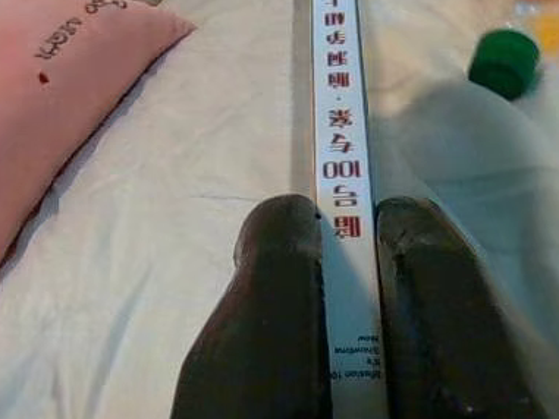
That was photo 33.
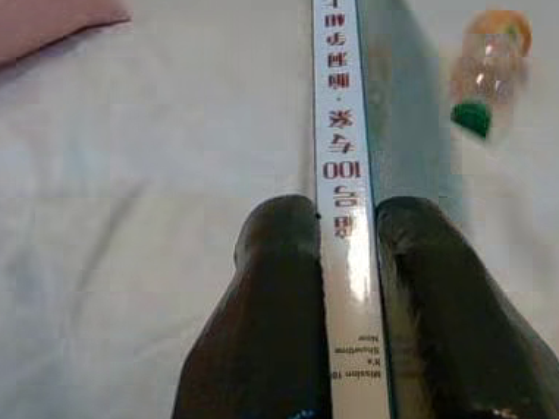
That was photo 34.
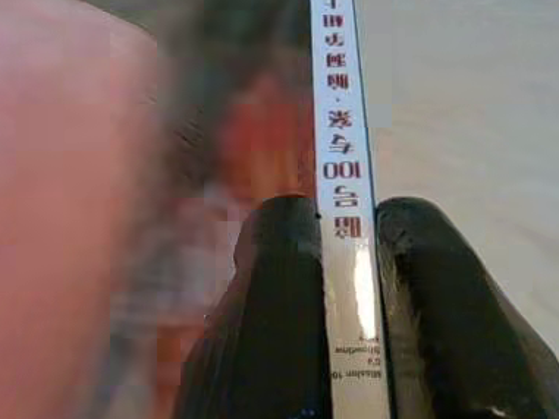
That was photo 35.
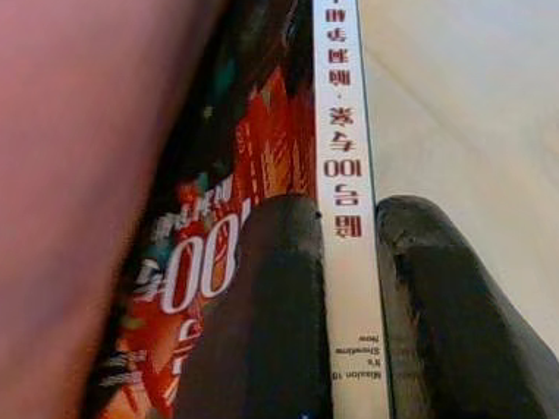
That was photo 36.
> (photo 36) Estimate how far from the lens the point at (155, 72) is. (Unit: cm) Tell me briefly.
19.3 cm or so.
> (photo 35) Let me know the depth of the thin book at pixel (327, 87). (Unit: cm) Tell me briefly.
Looks like 11.1 cm.
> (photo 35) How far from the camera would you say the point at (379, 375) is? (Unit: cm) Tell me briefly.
Close to 8.0 cm.
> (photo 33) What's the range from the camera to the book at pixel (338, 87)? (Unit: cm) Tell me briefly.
I'd estimate 11.3 cm.
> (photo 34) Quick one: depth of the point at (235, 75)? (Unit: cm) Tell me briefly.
Looks like 55.8 cm.
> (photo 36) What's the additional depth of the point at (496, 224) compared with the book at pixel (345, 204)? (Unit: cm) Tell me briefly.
By about 13.2 cm.
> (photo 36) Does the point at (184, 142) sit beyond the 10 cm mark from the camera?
yes
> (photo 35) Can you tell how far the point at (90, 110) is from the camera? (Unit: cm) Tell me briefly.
Approximately 34.0 cm.
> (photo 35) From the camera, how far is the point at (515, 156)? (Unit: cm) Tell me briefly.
I'd estimate 52.4 cm.
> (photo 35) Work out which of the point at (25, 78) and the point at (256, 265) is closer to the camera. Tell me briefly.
The point at (256, 265).
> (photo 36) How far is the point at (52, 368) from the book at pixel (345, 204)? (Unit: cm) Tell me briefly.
It comes to 11.5 cm.
